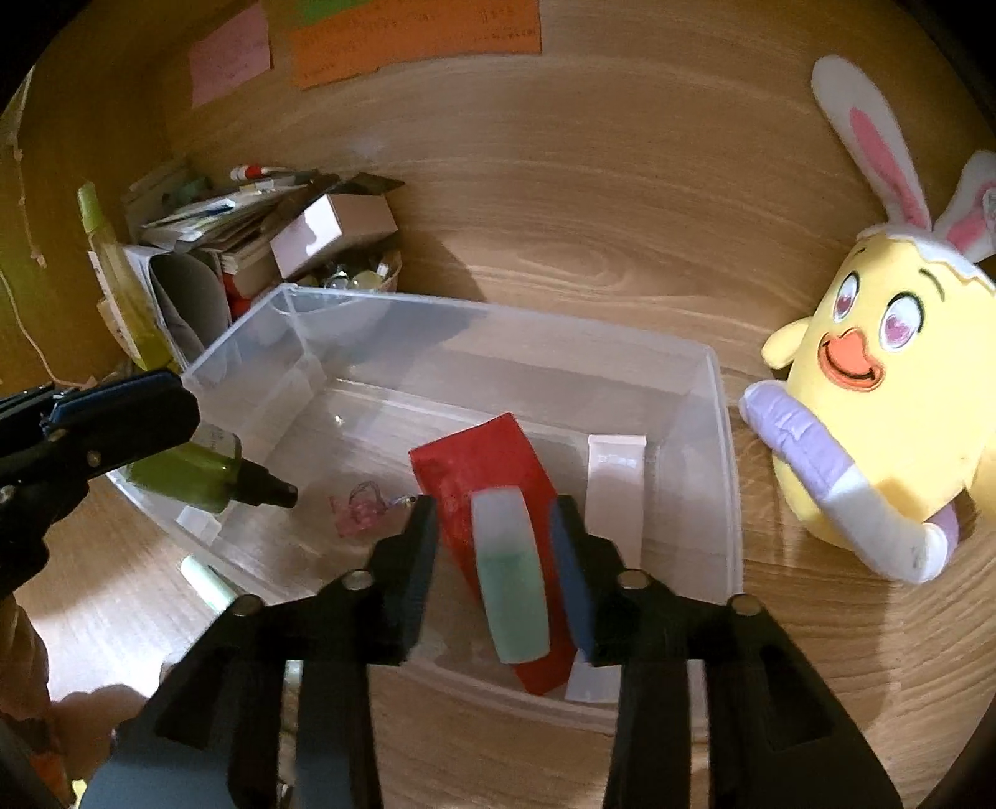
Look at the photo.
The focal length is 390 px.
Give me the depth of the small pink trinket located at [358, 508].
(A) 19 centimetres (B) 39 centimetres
A
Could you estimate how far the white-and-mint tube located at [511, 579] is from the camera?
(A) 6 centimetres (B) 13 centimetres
B
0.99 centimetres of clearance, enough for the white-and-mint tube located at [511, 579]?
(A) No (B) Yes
A
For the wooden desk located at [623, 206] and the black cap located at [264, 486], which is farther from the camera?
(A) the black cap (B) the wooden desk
B
